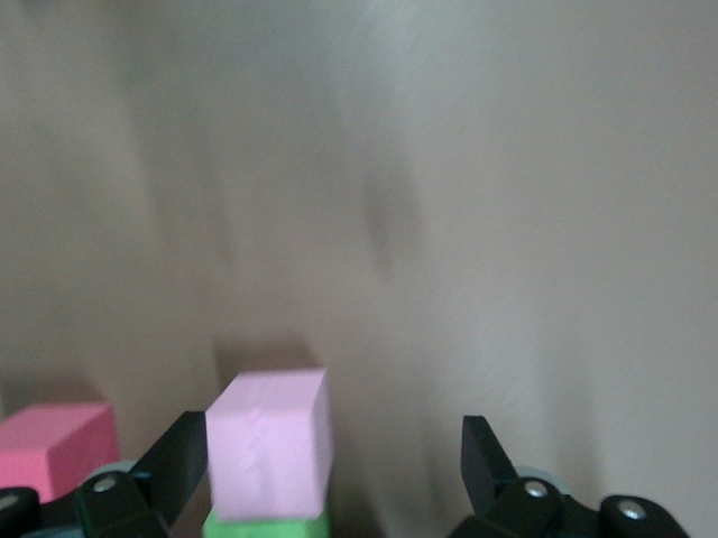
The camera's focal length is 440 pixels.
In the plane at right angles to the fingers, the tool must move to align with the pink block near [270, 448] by 4 centimetres to the left and 4 centimetres down.
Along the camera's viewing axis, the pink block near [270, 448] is 23 centimetres out.
